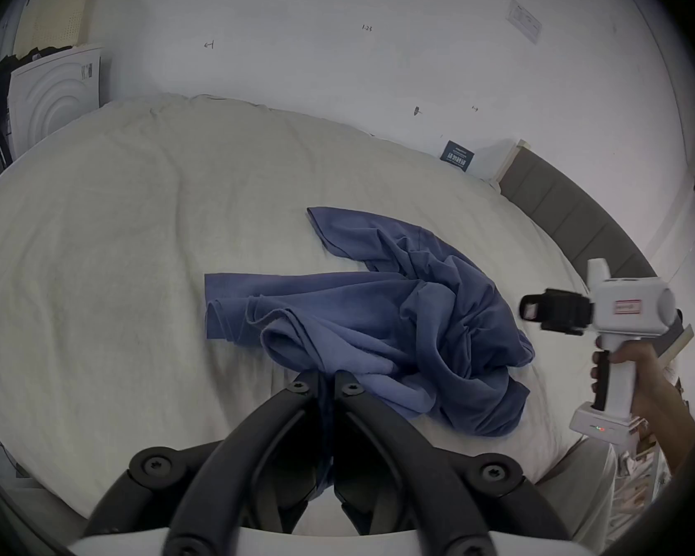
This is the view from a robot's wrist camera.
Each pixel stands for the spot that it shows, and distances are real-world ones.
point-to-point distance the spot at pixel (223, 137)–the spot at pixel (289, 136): 7.2 inches
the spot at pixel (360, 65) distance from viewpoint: 28.2 inches
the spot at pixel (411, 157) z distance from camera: 31.5 inches
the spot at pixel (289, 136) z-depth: 21.2 inches
